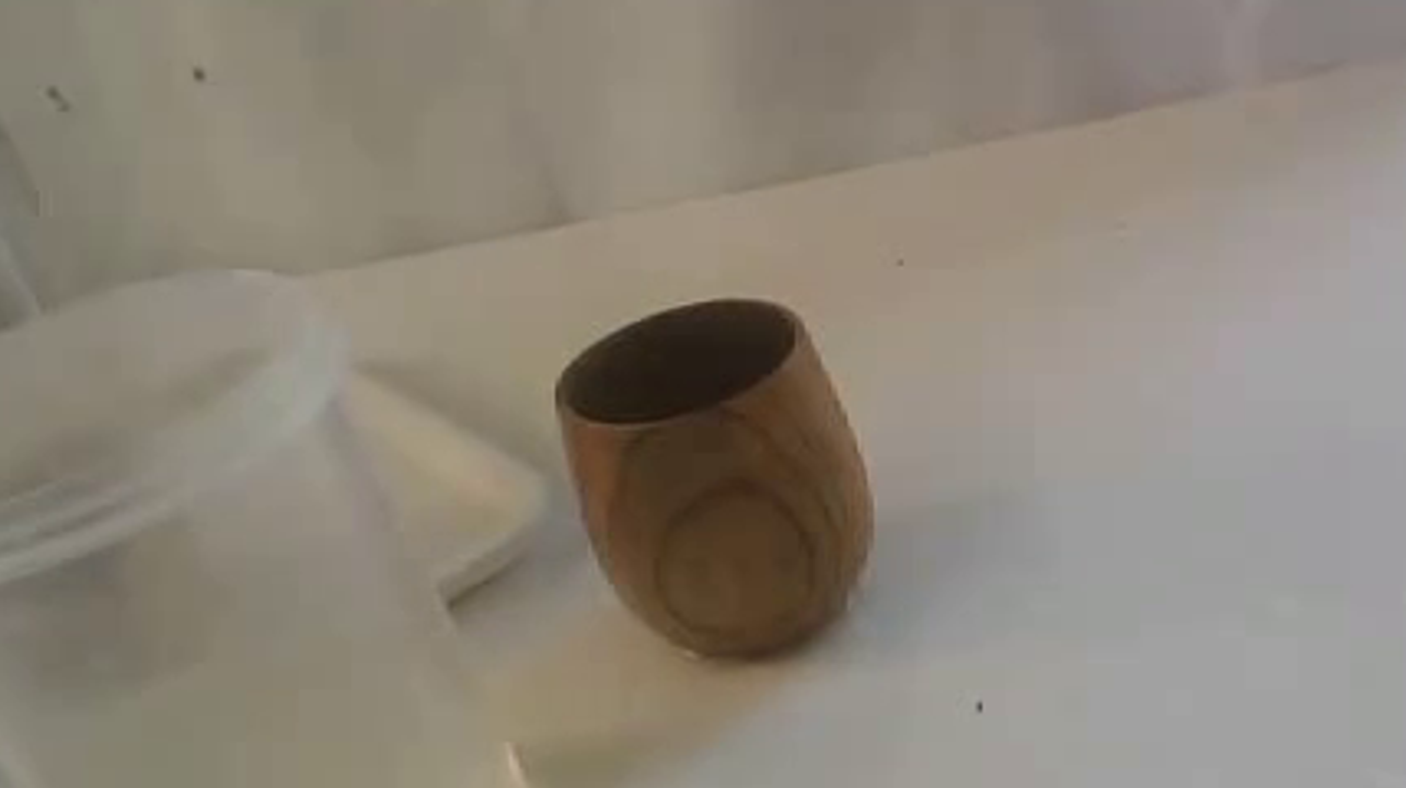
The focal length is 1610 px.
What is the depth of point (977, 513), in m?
0.509
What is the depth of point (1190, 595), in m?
0.447
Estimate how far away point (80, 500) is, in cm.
30.3
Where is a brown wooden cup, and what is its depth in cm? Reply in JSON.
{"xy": [711, 477], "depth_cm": 42.4}
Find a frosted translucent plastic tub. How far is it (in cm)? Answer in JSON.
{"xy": [192, 645], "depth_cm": 32.8}
